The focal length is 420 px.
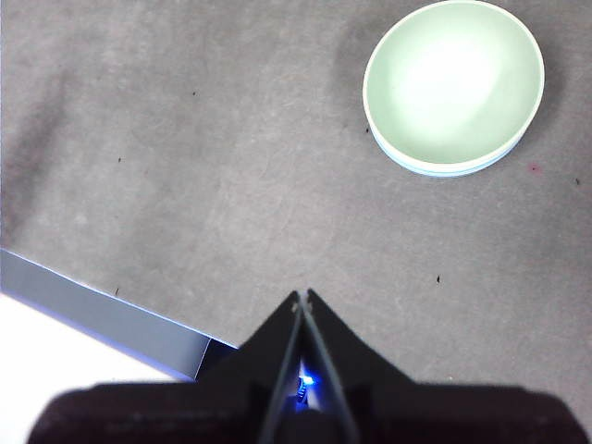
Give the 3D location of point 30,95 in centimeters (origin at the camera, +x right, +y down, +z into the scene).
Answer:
(-37.0, -17.0, 56.8)

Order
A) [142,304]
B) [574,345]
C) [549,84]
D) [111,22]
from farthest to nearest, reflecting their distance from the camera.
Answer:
[111,22]
[142,304]
[549,84]
[574,345]

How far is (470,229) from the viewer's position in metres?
0.38

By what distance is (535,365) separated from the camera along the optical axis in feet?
1.15

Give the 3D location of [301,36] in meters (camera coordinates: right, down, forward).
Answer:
(-0.003, -0.207, 0.470)

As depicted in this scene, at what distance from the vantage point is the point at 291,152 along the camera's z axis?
0.45 m

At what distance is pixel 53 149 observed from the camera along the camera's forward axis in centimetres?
53.9

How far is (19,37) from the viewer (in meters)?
0.60

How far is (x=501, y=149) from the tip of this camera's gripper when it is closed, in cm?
26.3

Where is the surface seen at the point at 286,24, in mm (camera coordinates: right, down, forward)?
(-20, -224, 478)

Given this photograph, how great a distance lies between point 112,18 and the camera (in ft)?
1.82

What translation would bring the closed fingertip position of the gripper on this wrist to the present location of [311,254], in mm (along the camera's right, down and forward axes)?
(8, 9, 288)

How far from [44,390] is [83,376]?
5.4 centimetres

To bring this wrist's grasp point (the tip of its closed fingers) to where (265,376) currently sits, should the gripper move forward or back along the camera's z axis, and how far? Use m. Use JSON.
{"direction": "back", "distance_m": 0.053}

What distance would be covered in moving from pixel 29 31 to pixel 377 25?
1.626 ft

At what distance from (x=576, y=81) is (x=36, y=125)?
2.060ft

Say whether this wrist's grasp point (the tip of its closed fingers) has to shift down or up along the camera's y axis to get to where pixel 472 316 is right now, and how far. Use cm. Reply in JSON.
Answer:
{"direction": "down", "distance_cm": 5.9}

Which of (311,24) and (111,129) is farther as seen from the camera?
(111,129)

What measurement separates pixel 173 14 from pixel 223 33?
0.268 ft

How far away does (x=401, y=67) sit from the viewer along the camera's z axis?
39.4cm

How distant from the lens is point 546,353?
349mm

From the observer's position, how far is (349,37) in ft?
1.49

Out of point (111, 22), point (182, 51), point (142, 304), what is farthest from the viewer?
point (111, 22)

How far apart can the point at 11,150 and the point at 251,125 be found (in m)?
0.34

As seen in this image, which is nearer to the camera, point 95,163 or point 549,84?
point 549,84

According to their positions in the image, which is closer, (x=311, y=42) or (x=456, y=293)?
(x=456, y=293)

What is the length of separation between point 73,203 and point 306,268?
0.31 meters
